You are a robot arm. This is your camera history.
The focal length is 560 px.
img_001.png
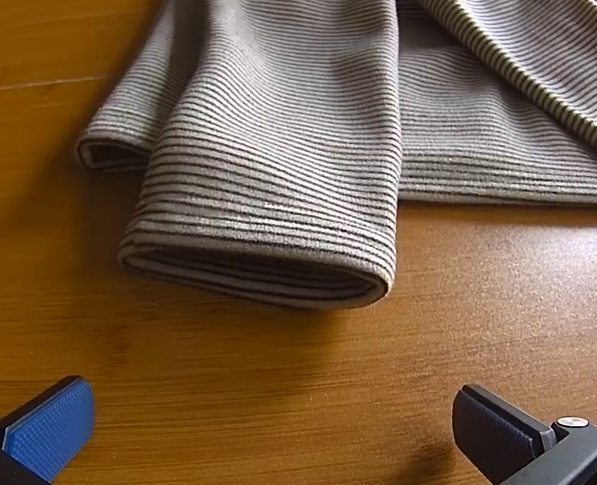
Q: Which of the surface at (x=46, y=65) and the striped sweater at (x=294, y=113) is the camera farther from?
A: That's the surface at (x=46, y=65).
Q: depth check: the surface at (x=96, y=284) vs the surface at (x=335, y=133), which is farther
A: Probably the surface at (x=335, y=133).
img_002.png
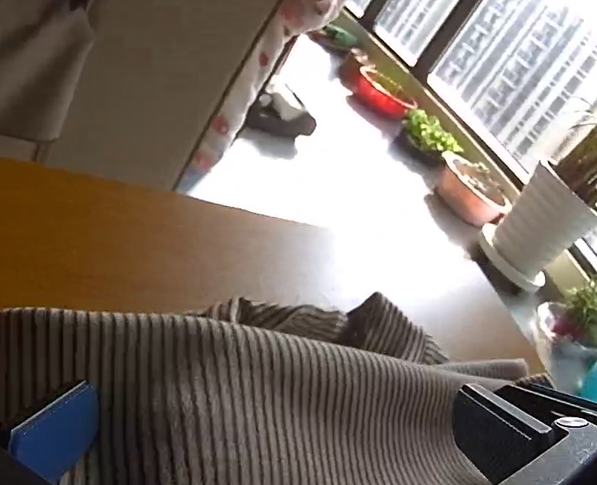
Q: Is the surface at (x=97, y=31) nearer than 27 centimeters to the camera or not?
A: no
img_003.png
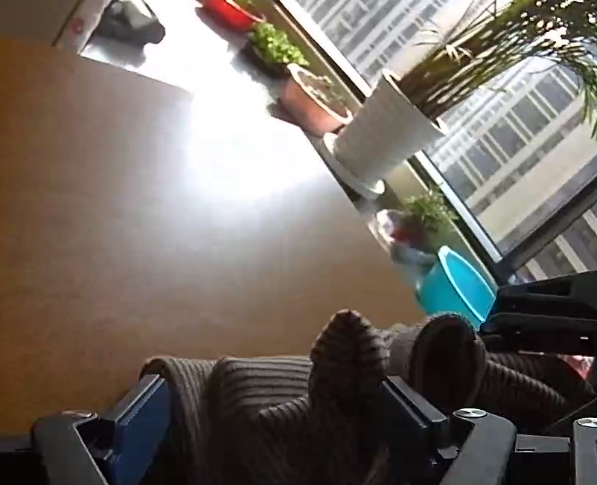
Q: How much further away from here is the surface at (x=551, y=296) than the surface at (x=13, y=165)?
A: Just about 4.0 centimeters.
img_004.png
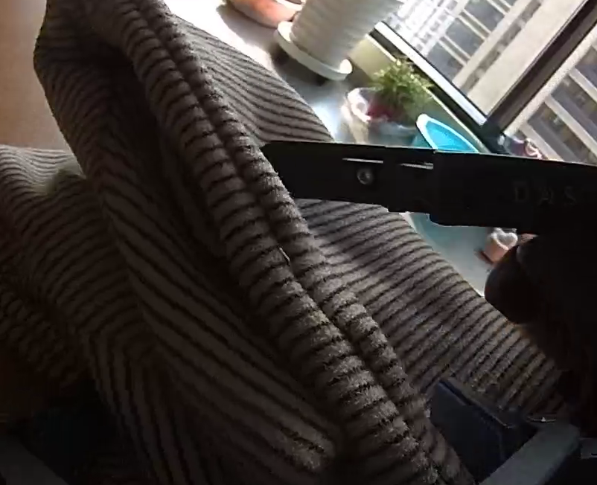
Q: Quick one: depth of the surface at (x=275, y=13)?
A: 205.9 centimeters from the camera.
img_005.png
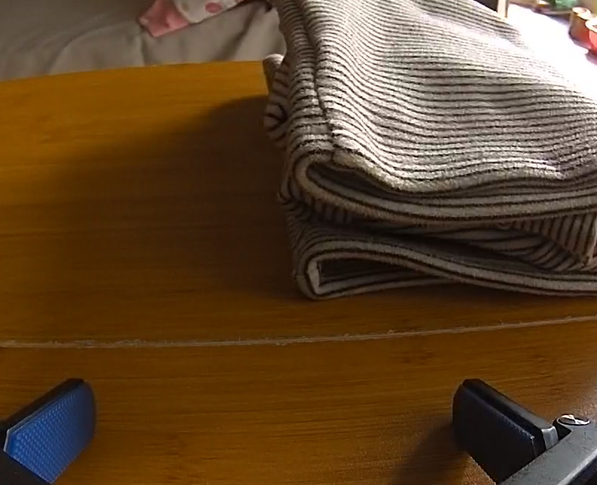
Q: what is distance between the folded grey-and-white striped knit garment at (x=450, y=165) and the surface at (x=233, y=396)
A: Close to 9.9 centimeters.
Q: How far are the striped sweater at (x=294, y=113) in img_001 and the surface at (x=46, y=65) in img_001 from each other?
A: Somewhere around 15.6 centimeters.
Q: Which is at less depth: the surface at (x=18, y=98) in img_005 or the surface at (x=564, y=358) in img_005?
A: The surface at (x=564, y=358) in img_005, by the look of it.
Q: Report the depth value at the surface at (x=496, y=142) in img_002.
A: 256.4 centimeters from the camera.
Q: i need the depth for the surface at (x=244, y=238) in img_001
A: The camera is 16.8 centimeters from the surface at (x=244, y=238) in img_001.
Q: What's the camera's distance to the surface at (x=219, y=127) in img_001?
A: Somewhere near 19.9 centimeters.
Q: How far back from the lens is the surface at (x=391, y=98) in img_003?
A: About 195.6 centimeters from the camera.
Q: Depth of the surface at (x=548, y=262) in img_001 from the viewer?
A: Roughly 20.7 centimeters from the viewpoint.
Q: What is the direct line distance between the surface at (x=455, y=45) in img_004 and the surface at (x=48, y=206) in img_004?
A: That's roughly 218.2 centimeters.
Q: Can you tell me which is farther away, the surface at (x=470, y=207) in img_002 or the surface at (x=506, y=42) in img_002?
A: Looks like the surface at (x=506, y=42) in img_002.
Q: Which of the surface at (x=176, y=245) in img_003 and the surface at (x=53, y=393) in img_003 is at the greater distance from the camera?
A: The surface at (x=176, y=245) in img_003, I'd say.
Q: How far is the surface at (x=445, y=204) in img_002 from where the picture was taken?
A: Its depth is about 209.3 centimeters.
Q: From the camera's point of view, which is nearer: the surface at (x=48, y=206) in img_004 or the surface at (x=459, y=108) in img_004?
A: The surface at (x=48, y=206) in img_004 is in front.
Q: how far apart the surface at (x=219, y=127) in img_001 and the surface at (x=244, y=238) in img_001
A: Around 5.2 centimeters, point to point.
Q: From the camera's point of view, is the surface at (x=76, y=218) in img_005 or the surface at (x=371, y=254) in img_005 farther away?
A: Looks like the surface at (x=76, y=218) in img_005.
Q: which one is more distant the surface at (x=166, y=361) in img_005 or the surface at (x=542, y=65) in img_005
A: The surface at (x=542, y=65) in img_005 is further away.
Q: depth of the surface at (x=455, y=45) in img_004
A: That's 205.9 centimeters.
